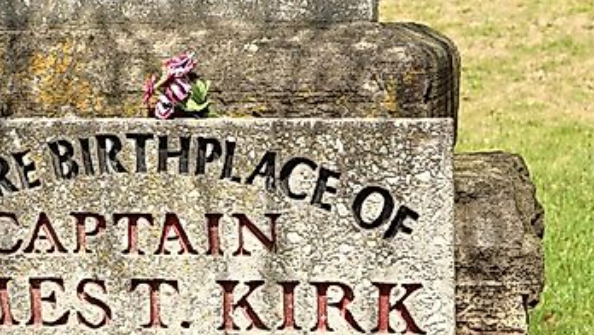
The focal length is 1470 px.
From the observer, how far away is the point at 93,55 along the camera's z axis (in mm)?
3588

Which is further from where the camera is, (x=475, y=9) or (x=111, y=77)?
(x=475, y=9)

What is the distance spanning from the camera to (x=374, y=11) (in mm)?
3578

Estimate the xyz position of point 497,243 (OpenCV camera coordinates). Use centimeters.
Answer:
(47, 18, 344)

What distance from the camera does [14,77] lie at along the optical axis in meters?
3.60

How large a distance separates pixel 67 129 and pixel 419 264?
868mm

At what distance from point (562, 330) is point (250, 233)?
8.90 feet

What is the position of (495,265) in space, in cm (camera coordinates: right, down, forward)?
(47, 23, 343)

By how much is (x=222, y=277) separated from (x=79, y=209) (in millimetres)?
372

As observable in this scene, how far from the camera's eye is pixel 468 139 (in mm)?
9729

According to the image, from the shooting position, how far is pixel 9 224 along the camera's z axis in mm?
3497

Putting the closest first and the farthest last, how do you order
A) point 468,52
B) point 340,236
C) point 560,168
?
point 340,236
point 560,168
point 468,52

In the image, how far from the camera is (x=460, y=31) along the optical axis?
41.5 feet

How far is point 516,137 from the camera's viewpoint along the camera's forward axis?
968 centimetres

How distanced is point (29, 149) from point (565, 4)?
10409 millimetres

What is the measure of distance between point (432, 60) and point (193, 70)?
57 centimetres

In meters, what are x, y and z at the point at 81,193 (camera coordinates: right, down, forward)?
(-0.50, 0.06, 3.45)

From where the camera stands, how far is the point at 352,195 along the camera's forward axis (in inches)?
131

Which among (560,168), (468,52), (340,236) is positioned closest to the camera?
(340,236)

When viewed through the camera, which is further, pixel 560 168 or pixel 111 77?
pixel 560 168

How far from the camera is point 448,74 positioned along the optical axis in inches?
141

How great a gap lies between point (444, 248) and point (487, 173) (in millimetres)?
403

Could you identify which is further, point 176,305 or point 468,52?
point 468,52
